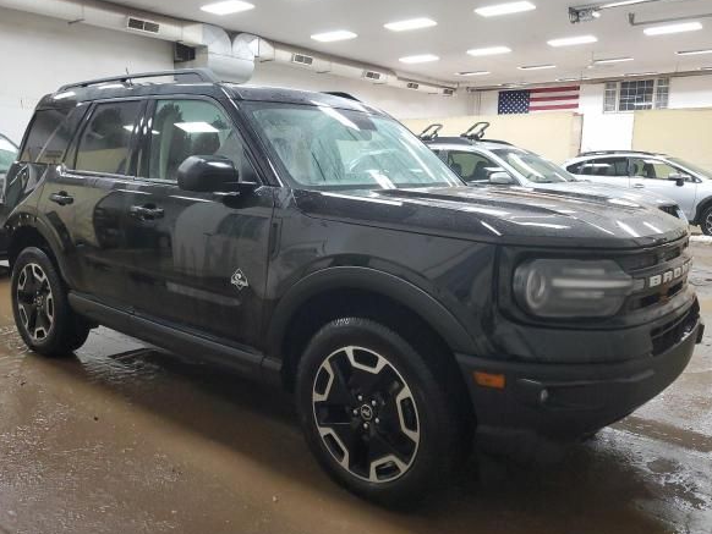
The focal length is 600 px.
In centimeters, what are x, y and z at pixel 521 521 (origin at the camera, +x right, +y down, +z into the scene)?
(64, 99, 235)

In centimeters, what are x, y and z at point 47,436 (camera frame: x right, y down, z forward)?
(-151, 83, 294)

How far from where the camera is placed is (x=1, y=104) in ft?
38.8

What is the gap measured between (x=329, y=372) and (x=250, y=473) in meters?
0.66

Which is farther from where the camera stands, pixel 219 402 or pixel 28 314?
pixel 28 314

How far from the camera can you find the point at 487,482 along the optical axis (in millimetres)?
2640

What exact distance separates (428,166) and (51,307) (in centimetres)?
256

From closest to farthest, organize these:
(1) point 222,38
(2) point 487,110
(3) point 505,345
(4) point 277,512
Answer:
1. (3) point 505,345
2. (4) point 277,512
3. (1) point 222,38
4. (2) point 487,110

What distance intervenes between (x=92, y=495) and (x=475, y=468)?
1641mm

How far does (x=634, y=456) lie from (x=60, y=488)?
258 cm

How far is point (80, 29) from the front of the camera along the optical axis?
13.1 meters

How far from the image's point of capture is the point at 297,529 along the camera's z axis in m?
2.25

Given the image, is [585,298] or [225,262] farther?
[225,262]

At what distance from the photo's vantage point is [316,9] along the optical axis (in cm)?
1264

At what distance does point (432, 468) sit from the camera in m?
2.15

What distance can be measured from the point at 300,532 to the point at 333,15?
1278cm

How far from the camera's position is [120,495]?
2.44 meters

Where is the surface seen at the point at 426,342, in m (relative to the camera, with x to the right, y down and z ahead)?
(0.26, 0.28, 2.19)

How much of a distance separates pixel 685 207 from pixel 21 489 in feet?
38.6

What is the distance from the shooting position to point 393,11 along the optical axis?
1284cm

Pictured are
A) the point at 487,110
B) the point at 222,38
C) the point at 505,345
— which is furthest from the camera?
the point at 487,110

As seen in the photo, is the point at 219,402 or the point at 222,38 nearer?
the point at 219,402

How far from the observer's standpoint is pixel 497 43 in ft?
52.8
